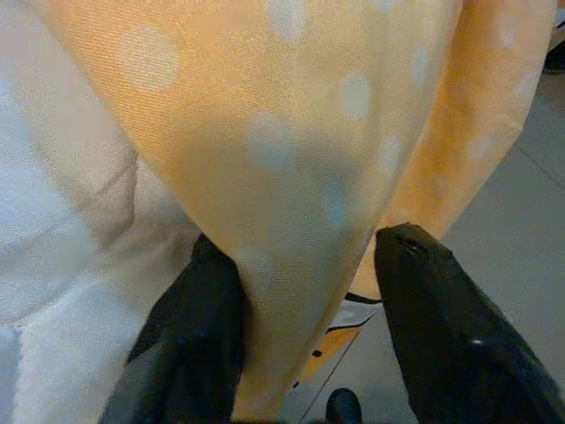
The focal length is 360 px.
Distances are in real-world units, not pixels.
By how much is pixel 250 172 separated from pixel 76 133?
0.139 feet

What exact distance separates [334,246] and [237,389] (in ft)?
0.121

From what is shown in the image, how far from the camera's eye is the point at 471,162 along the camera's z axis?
16.8 centimetres

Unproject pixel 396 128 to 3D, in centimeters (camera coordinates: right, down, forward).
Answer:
(2.7, -2.1, 8.8)

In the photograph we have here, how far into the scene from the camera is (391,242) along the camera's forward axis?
0.276ft

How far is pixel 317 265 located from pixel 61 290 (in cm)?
6.5

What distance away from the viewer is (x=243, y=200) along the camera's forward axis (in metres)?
0.068

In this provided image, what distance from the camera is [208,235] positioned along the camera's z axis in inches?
2.80

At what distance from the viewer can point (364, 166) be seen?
0.262 feet

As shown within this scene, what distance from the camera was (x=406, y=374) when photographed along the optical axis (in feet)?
0.256

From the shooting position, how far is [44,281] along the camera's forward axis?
88 mm

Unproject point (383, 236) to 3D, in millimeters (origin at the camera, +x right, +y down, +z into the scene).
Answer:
(24, 6, 87)

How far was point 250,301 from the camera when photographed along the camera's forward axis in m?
0.075

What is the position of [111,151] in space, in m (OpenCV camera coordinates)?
(-0.040, -0.014, 0.082)

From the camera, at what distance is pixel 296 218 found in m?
0.071

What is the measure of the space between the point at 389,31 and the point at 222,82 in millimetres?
41

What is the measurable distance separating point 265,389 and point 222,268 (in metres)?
0.039

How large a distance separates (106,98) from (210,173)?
0.022 m
